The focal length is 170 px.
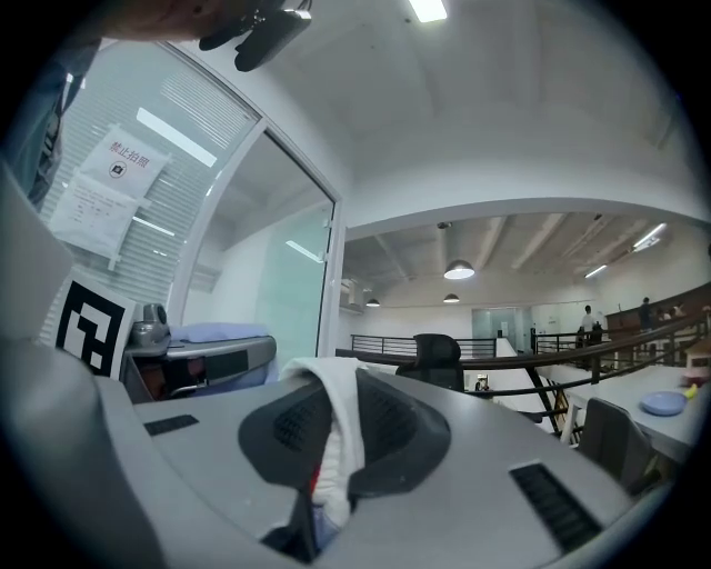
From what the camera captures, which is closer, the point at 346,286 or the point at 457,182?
the point at 457,182

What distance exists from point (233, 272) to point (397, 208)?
1.42 meters

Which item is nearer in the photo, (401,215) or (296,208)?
(296,208)

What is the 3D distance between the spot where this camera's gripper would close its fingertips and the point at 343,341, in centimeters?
751.2

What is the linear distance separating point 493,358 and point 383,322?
624.3cm

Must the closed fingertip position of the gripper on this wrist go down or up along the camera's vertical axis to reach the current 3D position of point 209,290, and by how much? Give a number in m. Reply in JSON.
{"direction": "up", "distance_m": 0.043}

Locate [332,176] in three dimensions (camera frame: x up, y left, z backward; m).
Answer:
(1.112, 0.203, -1.476)

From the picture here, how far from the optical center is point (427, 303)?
6.43m

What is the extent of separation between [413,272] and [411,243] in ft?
6.78

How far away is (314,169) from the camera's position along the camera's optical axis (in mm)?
1234

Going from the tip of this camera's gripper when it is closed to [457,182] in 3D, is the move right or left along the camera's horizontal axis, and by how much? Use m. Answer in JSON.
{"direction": "right", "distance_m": 0.962}

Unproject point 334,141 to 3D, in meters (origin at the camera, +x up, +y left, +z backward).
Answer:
(1.679, 0.209, -1.556)

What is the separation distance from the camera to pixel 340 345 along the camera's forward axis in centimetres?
708.3

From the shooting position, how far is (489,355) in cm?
507.2

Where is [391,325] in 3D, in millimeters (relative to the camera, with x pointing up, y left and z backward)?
(-1543, -1614, -6890)

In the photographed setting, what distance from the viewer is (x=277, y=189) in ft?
3.34

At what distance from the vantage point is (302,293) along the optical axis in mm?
1224

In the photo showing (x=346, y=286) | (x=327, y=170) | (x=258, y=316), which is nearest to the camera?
(x=258, y=316)

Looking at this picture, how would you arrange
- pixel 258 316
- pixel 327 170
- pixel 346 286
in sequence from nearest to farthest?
pixel 258 316, pixel 327 170, pixel 346 286

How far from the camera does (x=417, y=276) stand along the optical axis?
6.67 metres

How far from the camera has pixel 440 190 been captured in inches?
51.56

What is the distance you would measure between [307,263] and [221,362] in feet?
4.00

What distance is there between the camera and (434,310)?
6.25 metres

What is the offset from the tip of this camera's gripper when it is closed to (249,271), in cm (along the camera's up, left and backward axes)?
(14.9, 58.5, -76.2)

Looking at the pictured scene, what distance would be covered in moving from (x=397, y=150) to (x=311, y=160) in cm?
121.9

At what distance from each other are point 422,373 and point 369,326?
6665 mm

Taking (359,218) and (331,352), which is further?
(359,218)
